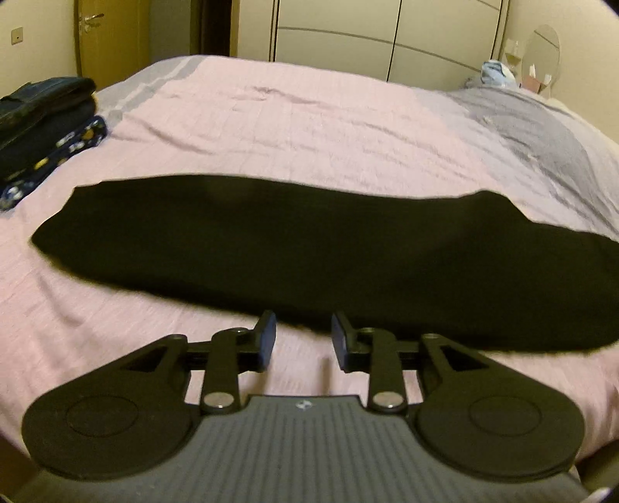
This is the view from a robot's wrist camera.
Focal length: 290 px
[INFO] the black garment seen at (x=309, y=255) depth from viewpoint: 23.5 centimeters
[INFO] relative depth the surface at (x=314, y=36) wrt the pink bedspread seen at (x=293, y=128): 111.6 centimeters
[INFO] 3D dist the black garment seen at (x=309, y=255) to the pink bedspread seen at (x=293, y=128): 37.5 centimeters
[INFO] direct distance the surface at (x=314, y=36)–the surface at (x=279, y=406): 221.7 centimeters
